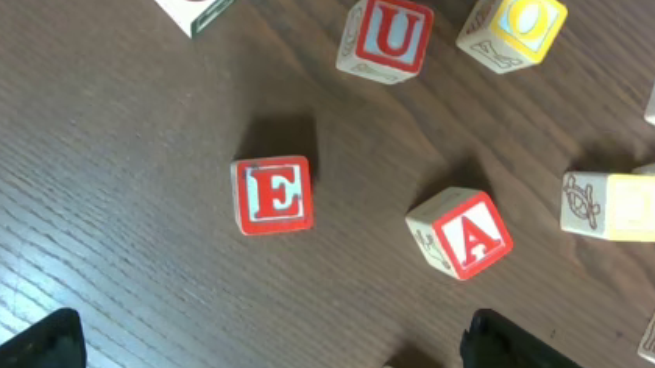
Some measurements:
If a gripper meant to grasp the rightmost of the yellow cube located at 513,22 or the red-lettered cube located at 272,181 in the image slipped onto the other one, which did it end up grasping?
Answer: The red-lettered cube.
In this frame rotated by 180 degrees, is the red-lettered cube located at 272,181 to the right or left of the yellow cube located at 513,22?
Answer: Right.
